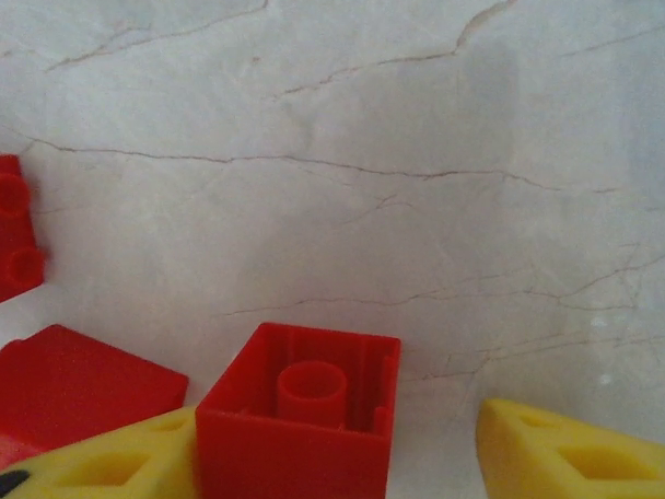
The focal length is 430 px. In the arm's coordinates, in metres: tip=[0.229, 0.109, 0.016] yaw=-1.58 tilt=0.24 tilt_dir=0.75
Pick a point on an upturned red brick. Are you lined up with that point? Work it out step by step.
Upturned red brick: at (295, 429)
Going straight down, the gripper lands at: (351, 422)
Offset right in the picture ≈ -0.005 m
Offset up in the picture ≈ 0.016 m
Picture right, in the arm's axes = (cos(yaw), sin(yaw)) = (cos(-1.58), sin(-1.58)) = (-0.009, -1.000)
Picture up, in the arm's axes = (-sin(yaw), cos(yaw)) = (1.000, -0.009)
Move = offset right × picture right + offset up × picture up = -0.005 × (-0.009, -1.000) + 0.016 × (1.000, -0.009) = (0.016, 0.005) m
New position = tip + move = (0.229, 0.109) + (0.016, 0.005) = (0.245, 0.114) m
Length of the move = √(0.016² + 0.005²) = 0.017 m
Lined up (within 0.02 m)? 0.017 < 0.02, so yes
